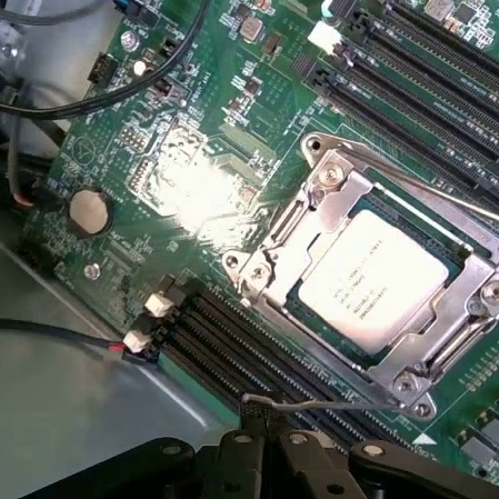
The horizontal direction the motherboard @ column 206, row 189 must move in the image to reach the metal bracket @ column 478, row 295 is right.
the on-screen vertical direction for getting the motherboard @ column 206, row 189 to the metal bracket @ column 478, row 295 is down
Left/right direction to push the cpu @ column 372, row 278 to the metal bracket @ column 478, row 295: right.
the on-screen vertical direction for getting the motherboard @ column 206, row 189 to the cpu @ column 372, row 278 is down
